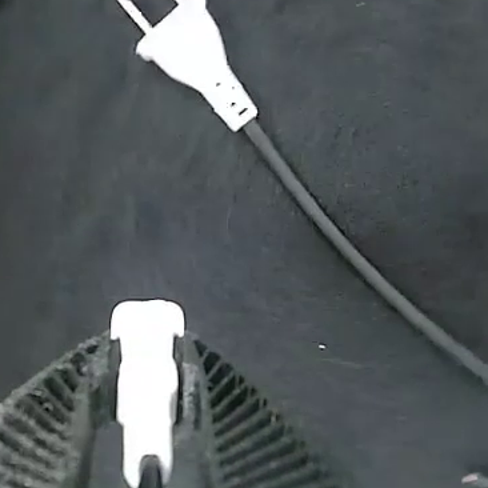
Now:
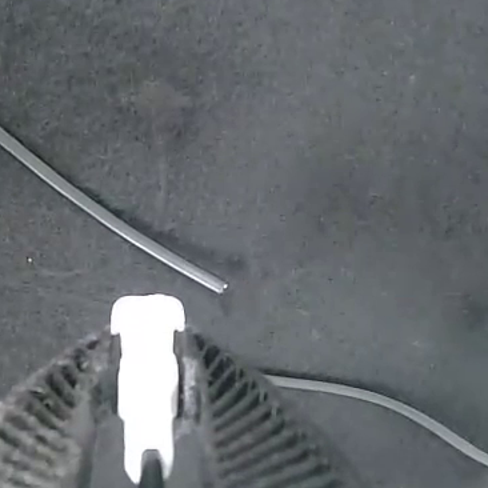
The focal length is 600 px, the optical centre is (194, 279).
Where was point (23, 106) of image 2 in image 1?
[352, 197]
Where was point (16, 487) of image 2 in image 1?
moved
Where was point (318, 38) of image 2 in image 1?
out of view
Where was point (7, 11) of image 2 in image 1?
[358, 104]
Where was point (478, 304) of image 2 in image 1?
out of view
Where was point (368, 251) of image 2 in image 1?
out of view
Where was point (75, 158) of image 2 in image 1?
[392, 254]
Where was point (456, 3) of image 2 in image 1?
out of view
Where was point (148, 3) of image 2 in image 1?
out of view
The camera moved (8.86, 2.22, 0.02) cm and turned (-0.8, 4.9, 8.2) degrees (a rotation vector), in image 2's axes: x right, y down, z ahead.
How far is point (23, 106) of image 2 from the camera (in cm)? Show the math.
Match in image 1: (352, 197)
Lens distortion: small
Without the rotation = (352, 197) rotated by (0.8, -4.9, -8.2) degrees = (285, 172)
Parallax in x = 285 - 23 = 262 px
Pixels from centre = 285 - 194 = 91 px
Depth = (focal length * move right - pixels from centre * move ahead) / parallax = (600 * 8.86 - 91 * 0.02) / 262 = (5316 - 1.82) / 262 = 5314.18 / 262 = 20.3 cm
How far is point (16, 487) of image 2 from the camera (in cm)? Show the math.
Match in image 1: it moved, so can't triangulate
Depth: about 8.8 cm
